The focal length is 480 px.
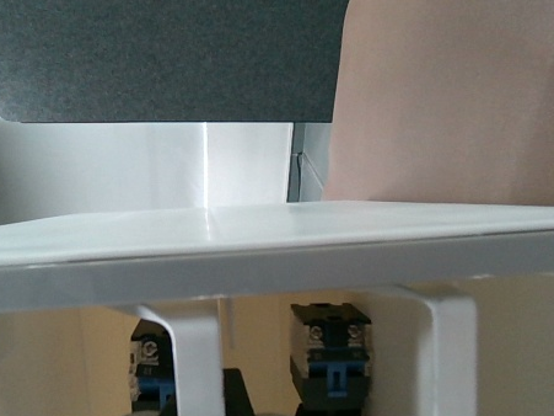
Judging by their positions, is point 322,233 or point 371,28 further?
point 371,28

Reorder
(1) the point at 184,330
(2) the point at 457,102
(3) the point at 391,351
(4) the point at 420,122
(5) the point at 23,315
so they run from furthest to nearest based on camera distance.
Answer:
(4) the point at 420,122
(2) the point at 457,102
(3) the point at 391,351
(5) the point at 23,315
(1) the point at 184,330

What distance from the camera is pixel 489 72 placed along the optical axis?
10.83 inches

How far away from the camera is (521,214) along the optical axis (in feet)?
0.510

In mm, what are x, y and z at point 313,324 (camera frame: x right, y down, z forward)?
(16, 50, 204)

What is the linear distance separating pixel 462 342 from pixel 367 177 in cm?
33.8

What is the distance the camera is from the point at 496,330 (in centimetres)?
20.1

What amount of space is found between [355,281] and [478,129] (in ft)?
0.665

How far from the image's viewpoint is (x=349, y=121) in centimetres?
51.2

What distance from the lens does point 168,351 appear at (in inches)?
6.70

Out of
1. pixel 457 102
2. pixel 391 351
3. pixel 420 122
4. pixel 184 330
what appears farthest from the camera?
pixel 420 122

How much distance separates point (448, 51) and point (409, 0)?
79mm

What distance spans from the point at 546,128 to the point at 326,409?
164 mm

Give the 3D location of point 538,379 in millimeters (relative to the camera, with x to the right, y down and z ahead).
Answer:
(103, 68, 191)

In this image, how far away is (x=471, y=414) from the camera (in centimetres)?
13.0

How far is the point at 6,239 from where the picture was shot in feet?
0.549

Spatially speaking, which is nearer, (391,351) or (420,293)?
(420,293)

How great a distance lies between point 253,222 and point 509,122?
0.155m

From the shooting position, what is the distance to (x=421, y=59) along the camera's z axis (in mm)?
354

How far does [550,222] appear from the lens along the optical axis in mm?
127

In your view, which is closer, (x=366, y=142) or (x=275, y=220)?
(x=275, y=220)

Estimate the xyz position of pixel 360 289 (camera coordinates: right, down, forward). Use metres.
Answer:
(0.021, 0.021, 0.124)

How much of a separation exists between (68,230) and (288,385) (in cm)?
13.7
